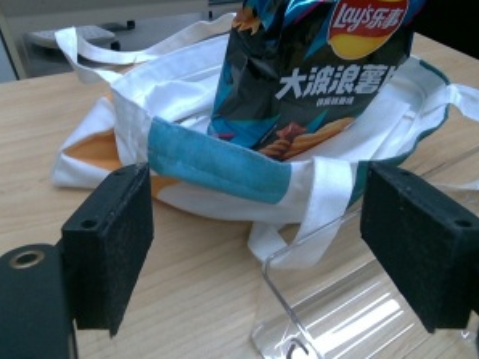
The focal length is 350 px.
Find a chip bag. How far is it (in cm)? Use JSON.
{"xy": [320, 45], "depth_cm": 22.5}
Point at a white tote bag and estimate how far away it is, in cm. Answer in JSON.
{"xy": [216, 179], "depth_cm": 21.6}
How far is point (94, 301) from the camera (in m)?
0.071
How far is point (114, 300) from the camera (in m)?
0.074
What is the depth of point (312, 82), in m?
0.243
